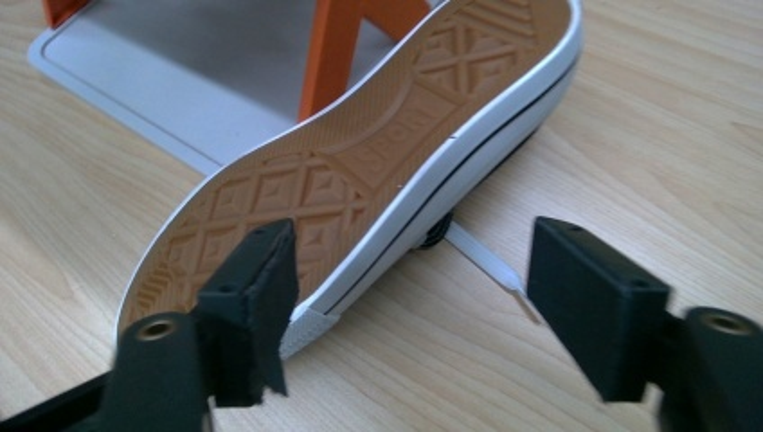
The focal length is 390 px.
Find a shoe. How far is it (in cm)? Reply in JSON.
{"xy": [369, 171], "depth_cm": 15.1}
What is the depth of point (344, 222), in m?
0.145
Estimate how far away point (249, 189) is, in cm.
16.7
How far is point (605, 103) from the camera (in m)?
0.237
